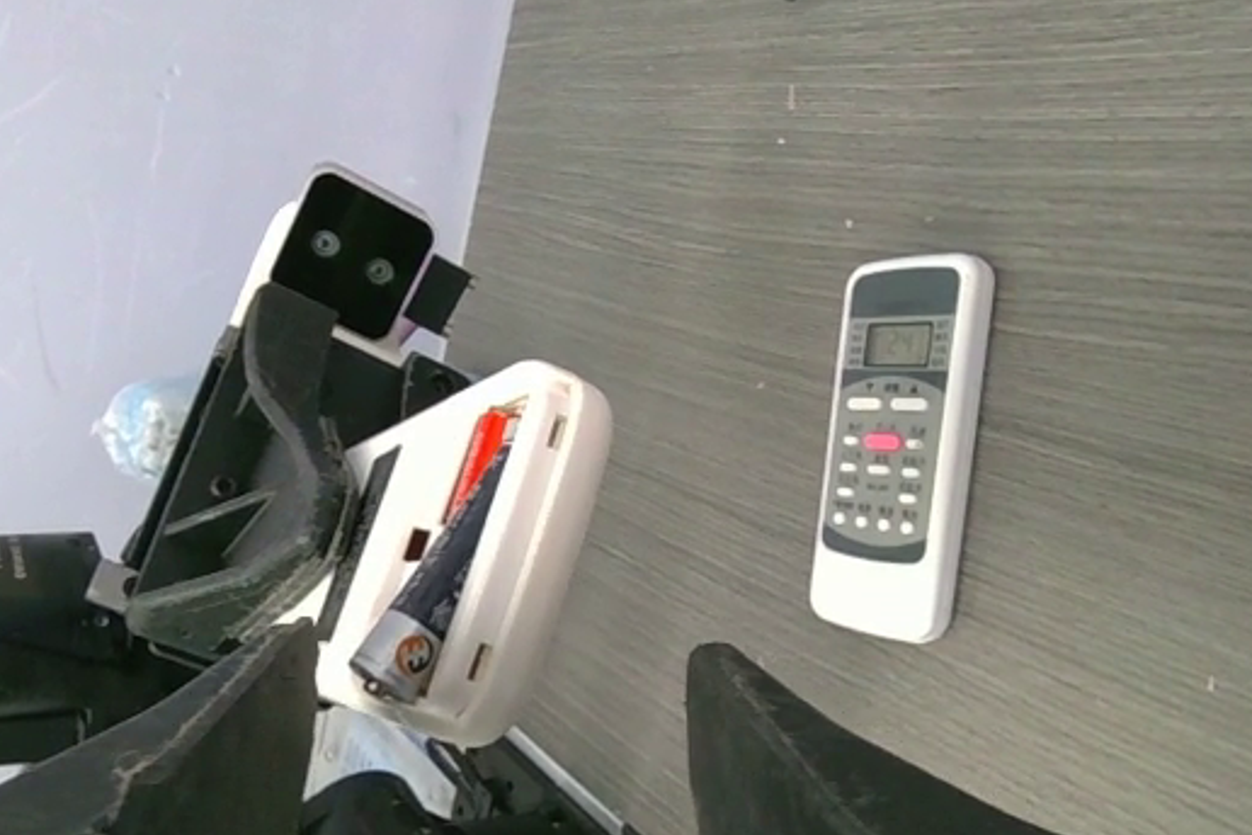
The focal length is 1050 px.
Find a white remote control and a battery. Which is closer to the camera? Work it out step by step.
White remote control: pixel (915, 309), depth: about 36.1 cm
Battery: pixel (394, 661), depth: about 14.1 cm
Compare the depths: 14.1 < 36.1
Answer: battery
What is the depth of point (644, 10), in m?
0.511
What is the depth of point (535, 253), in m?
0.585
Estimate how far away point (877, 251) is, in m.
0.395
